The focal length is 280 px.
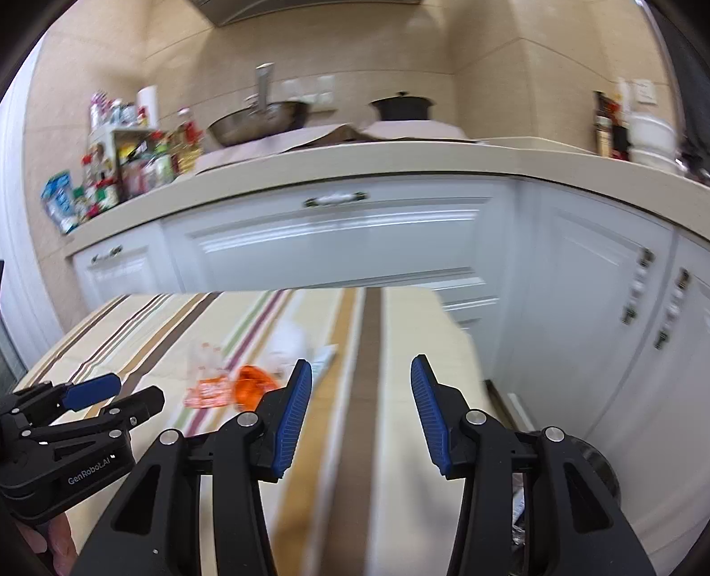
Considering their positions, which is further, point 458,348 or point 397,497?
point 458,348

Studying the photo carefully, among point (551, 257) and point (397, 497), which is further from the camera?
point (551, 257)

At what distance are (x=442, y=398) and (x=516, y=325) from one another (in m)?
0.682

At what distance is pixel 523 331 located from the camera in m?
0.605

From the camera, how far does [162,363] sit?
28.5 centimetres

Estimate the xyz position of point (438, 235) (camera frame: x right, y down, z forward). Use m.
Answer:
(0.181, -0.115, 0.571)

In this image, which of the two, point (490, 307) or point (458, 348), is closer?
point (458, 348)

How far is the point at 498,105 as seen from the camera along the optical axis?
0.644m

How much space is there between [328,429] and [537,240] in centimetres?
57.0

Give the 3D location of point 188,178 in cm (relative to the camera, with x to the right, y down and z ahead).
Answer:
(-33.3, -22.3, 44.8)

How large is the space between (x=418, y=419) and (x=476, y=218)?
498mm

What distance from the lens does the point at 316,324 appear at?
13.39 inches

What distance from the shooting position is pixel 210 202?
1.599ft

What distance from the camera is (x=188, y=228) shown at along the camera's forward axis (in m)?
0.508

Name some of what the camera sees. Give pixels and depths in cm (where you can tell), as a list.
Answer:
- white cabinets (581,320): 38.8 cm
- black trash bin (599,467)

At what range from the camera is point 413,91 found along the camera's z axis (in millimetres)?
893

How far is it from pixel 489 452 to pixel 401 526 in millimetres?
117

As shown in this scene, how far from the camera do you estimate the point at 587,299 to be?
36.9cm
